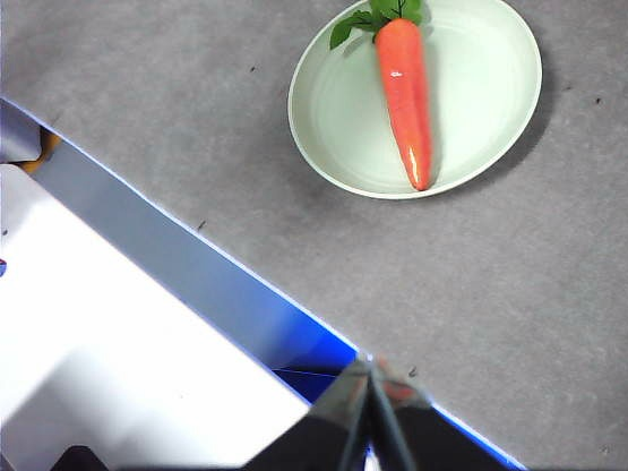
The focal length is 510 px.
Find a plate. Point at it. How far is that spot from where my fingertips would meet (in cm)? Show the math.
Where the fingertips would meet: pixel (370, 368), depth ≈ 13.4 cm
Plate: pixel (481, 50), depth ≈ 41.5 cm
Ahead = object depth − fingertip depth = 41.5 − 13.4 = 28.1 cm
Right of the fingertips ≈ 8.9 cm
Down from the fingertips ≈ -20.4 cm
Total distance = √(ahead² + right² + down²) = √(28.1² + 8.9² + (-20.4)²) = 35.8 cm
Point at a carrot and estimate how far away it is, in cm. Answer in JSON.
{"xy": [393, 19], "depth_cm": 41.4}
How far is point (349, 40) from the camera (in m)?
0.452
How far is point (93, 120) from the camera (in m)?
0.495
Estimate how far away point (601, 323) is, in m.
0.333
